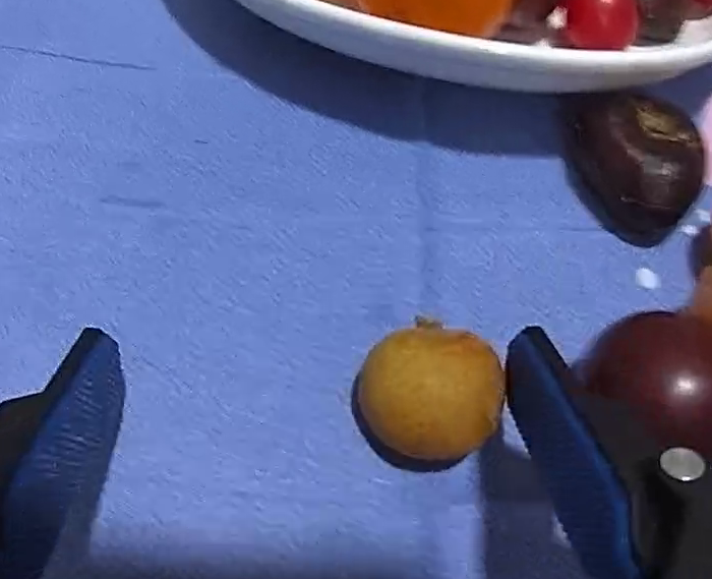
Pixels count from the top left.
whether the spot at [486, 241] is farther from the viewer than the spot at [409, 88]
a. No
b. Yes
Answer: a. No
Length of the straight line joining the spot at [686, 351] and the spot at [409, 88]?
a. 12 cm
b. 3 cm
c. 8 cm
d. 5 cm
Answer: a. 12 cm
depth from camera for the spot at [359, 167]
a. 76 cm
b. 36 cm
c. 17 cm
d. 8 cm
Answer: c. 17 cm
